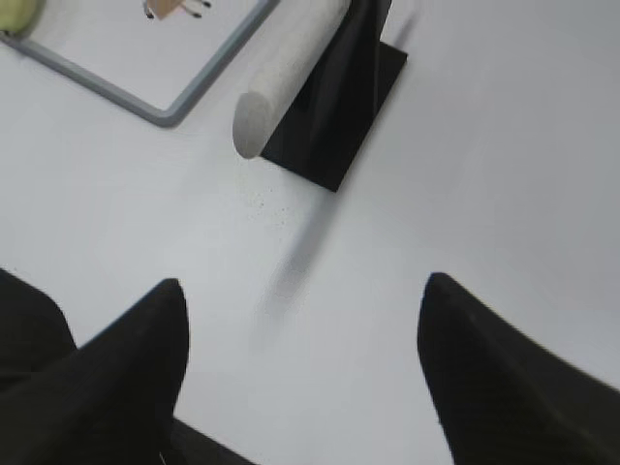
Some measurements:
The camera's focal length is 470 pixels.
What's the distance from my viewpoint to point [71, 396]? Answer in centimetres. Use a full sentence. In camera coordinates, point [71, 396] has a depth of 7.1 centimetres.
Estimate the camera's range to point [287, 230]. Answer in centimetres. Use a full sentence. From the lens, point [287, 230] is about 35.1 centimetres away.
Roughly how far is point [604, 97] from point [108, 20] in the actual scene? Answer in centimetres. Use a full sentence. Point [604, 97] and point [108, 20] are 45.0 centimetres apart.
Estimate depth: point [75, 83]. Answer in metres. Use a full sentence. In camera coordinates, point [75, 83] has a depth of 0.379 metres.
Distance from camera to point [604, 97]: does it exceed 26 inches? nope
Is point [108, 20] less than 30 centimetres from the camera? nope
